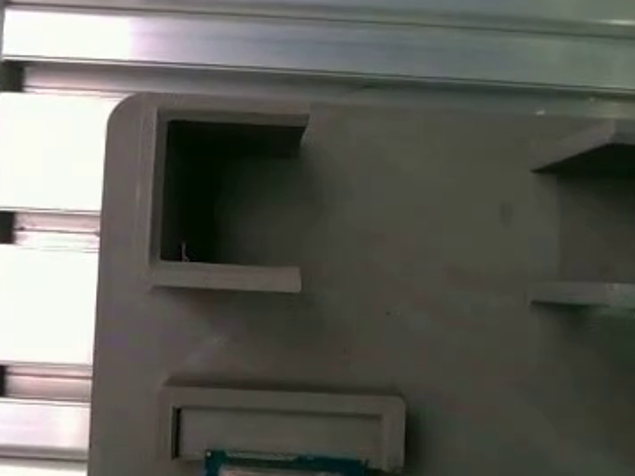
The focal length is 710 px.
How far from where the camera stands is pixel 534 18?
0.640 feet

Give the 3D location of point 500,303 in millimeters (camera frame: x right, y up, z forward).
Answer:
(46, -17, 183)

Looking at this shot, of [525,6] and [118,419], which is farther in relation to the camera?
[525,6]

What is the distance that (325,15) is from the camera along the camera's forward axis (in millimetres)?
190

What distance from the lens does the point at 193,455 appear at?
16.4 centimetres

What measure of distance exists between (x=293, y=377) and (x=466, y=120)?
7.8cm

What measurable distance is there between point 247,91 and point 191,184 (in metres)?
0.032

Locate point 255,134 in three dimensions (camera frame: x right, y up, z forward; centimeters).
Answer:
(-1.3, 2.2, 15.2)

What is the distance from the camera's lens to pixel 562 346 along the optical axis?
184mm

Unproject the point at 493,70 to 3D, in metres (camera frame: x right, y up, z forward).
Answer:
(0.046, 0.045, 0.193)

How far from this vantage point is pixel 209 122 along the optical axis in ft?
0.465

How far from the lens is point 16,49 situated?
17.9 centimetres

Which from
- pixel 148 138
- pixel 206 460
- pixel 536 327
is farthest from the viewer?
pixel 536 327

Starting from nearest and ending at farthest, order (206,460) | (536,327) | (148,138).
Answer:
(148,138), (206,460), (536,327)

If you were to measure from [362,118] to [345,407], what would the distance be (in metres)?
0.072

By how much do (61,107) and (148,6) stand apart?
0.036m

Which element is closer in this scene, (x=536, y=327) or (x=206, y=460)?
(x=206, y=460)

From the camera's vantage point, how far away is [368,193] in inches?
7.11

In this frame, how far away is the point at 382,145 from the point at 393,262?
3.0 cm

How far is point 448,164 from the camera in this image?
0.183 m

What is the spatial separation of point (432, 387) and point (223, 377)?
0.052 metres

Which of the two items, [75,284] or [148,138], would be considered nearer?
[148,138]

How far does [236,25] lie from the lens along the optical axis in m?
0.186
